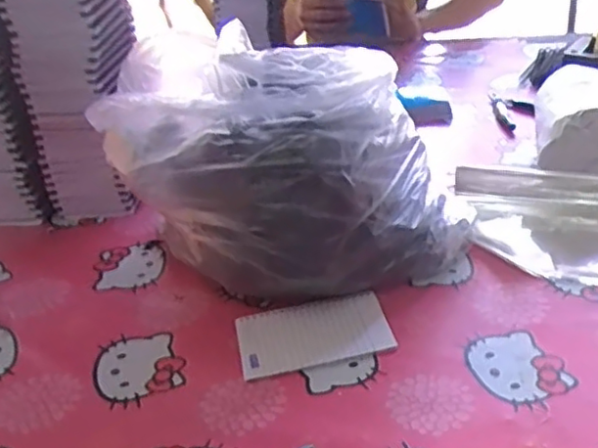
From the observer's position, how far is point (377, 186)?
1.963ft

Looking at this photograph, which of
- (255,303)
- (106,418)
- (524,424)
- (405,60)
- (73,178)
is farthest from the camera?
(405,60)

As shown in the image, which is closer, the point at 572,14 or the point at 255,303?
the point at 255,303

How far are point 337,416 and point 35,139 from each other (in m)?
0.486

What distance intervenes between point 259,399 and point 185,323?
0.130 meters

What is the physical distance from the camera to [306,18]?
124.0 cm

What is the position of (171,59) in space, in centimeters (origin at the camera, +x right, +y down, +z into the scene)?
(-13.3, -17.4, 72.1)

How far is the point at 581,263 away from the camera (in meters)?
0.702

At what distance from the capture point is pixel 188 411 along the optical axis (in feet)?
1.774

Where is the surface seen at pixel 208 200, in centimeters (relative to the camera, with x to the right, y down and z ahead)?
(-7.8, -2.1, 59.7)

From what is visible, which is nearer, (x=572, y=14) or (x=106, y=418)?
(x=106, y=418)

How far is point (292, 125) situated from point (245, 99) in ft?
0.147

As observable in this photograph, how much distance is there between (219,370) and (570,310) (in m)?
0.315

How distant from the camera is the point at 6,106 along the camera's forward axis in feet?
2.492

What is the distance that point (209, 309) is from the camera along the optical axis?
652 millimetres

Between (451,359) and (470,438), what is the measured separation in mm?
79

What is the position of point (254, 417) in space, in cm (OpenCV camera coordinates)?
(-3.4, 15.1, 53.0)

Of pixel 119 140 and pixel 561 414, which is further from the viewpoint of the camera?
pixel 119 140

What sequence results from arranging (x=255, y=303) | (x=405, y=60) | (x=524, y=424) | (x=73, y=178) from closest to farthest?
(x=524, y=424), (x=255, y=303), (x=73, y=178), (x=405, y=60)

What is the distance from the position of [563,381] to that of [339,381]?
18.0 cm

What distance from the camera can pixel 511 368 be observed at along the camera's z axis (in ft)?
1.768

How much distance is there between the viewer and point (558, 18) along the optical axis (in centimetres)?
179.7

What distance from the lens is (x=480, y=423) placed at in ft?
1.637
